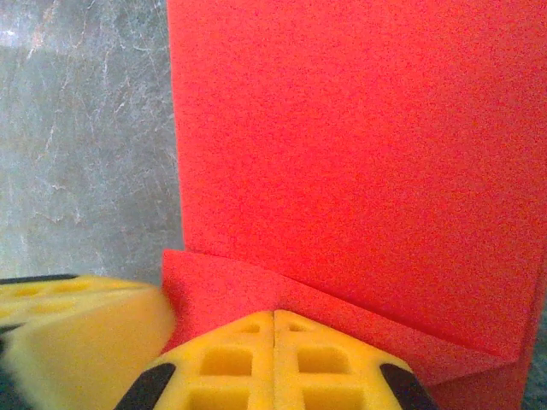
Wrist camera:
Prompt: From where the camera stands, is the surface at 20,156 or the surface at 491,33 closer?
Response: surface at 491,33

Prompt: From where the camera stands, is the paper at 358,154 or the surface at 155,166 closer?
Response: paper at 358,154

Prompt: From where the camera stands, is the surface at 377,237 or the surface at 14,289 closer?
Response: surface at 377,237

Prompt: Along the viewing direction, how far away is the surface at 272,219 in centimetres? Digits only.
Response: 8.8

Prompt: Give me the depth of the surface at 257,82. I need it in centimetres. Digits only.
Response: 8.3

